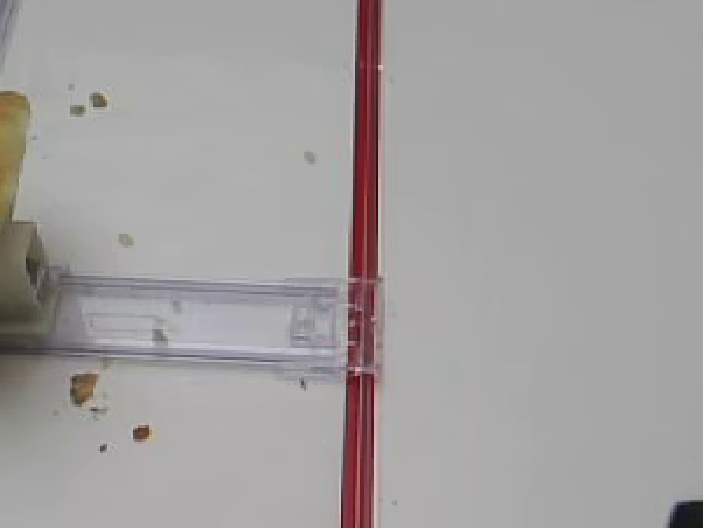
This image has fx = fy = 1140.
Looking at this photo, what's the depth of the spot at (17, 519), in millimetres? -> 358 millimeters
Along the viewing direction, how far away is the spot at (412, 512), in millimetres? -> 368 millimeters
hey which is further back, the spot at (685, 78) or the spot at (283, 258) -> the spot at (685, 78)
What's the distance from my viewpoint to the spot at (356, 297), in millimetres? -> 417 millimeters
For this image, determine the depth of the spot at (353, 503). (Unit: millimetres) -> 368 millimeters
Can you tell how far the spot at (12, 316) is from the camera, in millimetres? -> 383 millimeters
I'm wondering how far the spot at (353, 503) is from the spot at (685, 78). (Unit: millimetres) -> 245 millimeters
